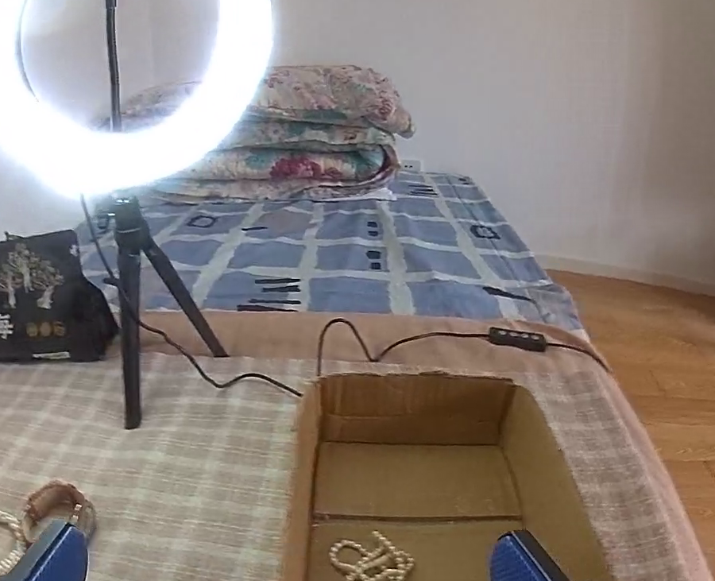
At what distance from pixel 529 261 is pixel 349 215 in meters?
0.382

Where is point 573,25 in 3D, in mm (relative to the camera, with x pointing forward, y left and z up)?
(1341, -732, 900)

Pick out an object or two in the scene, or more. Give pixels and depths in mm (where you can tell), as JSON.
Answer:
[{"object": "black bag", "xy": [11, 307], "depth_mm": 452}, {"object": "black tripod", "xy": [130, 339], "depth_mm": 400}, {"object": "pearl necklace", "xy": [372, 579]}, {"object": "cardboard box", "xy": [305, 467]}]

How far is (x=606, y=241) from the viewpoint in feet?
5.383

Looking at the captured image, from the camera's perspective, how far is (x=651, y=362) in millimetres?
1174

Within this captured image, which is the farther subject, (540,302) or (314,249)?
(314,249)

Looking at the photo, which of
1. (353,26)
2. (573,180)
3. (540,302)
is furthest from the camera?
(573,180)

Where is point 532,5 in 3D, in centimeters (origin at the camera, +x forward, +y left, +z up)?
(133.0, -59.2, 94.4)

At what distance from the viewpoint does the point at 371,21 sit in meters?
1.392

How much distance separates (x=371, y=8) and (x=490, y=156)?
60.9 cm

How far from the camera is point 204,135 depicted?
1.124ft

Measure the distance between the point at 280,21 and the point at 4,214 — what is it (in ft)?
3.415

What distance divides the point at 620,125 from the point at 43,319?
173.5 centimetres

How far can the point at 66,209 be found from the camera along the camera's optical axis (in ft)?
3.309

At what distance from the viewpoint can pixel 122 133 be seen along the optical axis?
1.140 feet

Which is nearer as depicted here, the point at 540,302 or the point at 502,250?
the point at 540,302

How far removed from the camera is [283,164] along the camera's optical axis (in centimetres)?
111.2

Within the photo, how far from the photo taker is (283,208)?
107.7cm
